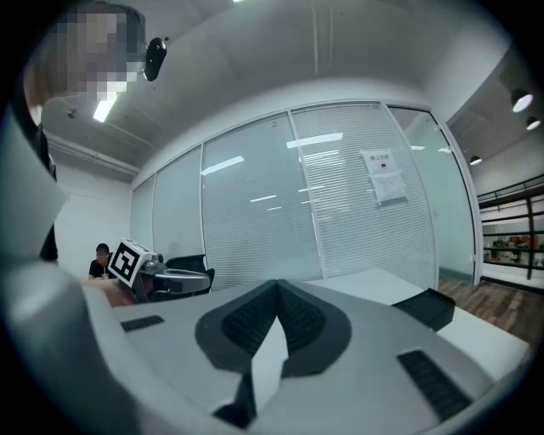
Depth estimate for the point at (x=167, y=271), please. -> 20.2 cm
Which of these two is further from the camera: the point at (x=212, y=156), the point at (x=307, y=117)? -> The point at (x=212, y=156)
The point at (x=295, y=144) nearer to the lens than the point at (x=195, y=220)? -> Yes
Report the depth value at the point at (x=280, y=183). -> 108.2 cm
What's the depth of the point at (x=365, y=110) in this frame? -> 96.3 cm
